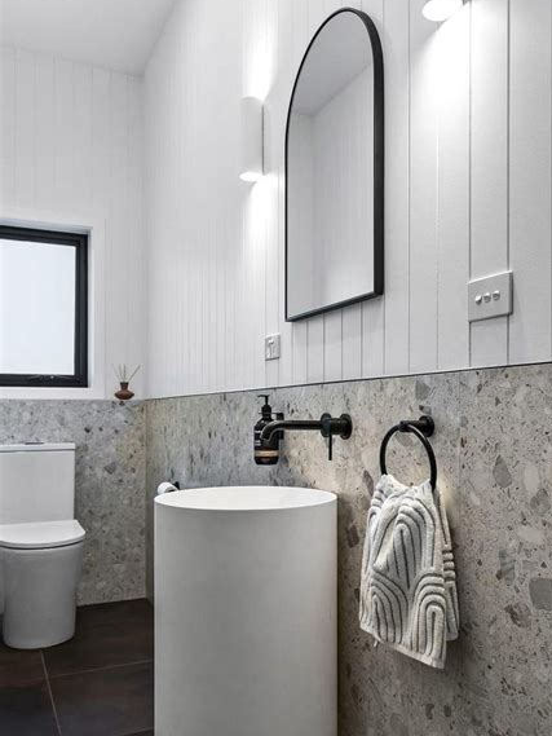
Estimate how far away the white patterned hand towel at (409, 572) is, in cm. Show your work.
Edges: (427, 480), (427, 666)
True size ≈ 33.5 cm
Size in pixels = 666 - 480 = 186 px
Focal length ≈ 660 px
Depth = focal length · true size / size in pixels = 660 · 33.5 / 186 = 118.9 cm
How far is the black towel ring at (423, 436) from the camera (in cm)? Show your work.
Edges: (431, 417), (431, 490)
True size ≈ 14.1 cm
Size in pixels = 490 - 417 = 73 px
Depth = focal length · true size / size in pixels = 660 · 14.1 / 73 = 127.5 cm
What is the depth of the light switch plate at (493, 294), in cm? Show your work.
Edges: (491, 274), (491, 320)
True size ≈ 7.7 cm
Size in pixels = 320 - 274 = 46 px
Depth = focal length · true size / size in pixels = 660 · 7.7 / 46 = 110.5 cm
